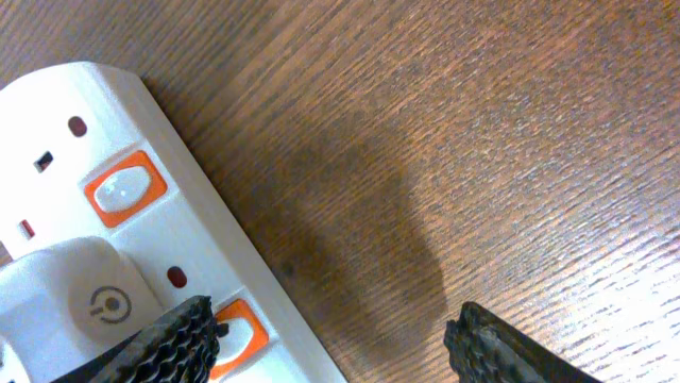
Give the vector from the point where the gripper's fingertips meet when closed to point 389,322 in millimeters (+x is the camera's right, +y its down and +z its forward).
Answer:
(17, 8, 17)

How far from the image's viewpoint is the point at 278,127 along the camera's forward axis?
0.115 m

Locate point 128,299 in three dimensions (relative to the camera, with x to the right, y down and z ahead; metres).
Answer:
(-0.052, 0.027, 0.085)

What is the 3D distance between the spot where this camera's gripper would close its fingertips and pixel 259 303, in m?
0.023

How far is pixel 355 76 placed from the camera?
0.107m

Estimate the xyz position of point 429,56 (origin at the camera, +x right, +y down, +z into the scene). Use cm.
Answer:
(2.7, -3.9, 10.1)

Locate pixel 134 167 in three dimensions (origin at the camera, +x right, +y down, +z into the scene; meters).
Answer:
(-0.060, -0.007, 0.102)

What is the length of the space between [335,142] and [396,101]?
2.3cm

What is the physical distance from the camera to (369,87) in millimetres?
107

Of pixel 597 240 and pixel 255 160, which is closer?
pixel 597 240

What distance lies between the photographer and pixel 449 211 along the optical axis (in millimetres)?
104

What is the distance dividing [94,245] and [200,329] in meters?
0.034

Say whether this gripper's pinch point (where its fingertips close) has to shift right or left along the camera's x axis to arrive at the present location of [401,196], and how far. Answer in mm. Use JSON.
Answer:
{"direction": "right", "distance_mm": 20}

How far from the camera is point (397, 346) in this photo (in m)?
0.112

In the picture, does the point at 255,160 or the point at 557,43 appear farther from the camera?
the point at 255,160

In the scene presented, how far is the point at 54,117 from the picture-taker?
105 millimetres

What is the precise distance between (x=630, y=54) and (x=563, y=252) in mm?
55

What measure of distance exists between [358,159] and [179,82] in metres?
0.071

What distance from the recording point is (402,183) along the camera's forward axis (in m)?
0.107

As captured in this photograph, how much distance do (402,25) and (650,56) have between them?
0.065 m

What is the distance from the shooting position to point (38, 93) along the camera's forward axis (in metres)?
0.105

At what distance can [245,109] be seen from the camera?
0.385 feet

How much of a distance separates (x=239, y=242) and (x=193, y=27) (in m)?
0.076

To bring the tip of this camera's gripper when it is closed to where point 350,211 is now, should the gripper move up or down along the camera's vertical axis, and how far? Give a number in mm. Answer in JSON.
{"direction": "up", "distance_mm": 28}
